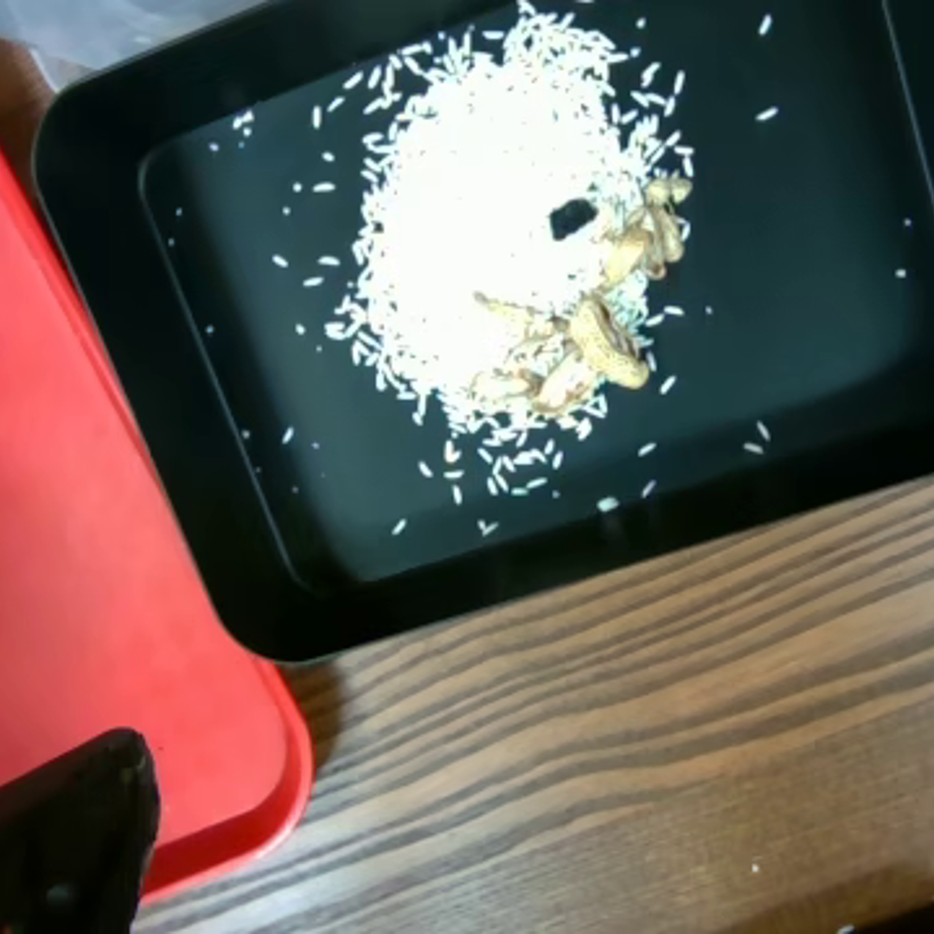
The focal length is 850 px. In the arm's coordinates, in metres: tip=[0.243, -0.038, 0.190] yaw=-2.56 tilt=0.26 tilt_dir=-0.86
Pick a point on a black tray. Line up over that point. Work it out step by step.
Black tray: at (896, 372)
Where the gripper would land: (581, 466)
Offset right in the picture ≈ 0.104 m
Offset up in the picture ≈ 0.033 m
Picture right, in the arm's axes = (cos(yaw), sin(yaw)) = (cos(-2.56), sin(-2.56)) = (-0.836, -0.549)
Picture up, in the arm's axes = (-sin(yaw), cos(yaw)) = (0.549, -0.836)
Move = offset right × picture right + offset up × picture up = 0.104 × (-0.836, -0.549) + 0.033 × (0.549, -0.836) = (-0.069, -0.085) m
New position = tip + move = (0.243, -0.038) + (-0.069, -0.085) = (0.174, -0.123) m
Distance to move = √((-0.069)² + (-0.085)²) = 0.109 m
Lined up before moving (within 0.02 m)? 0.109 ≥ 0.02, so no
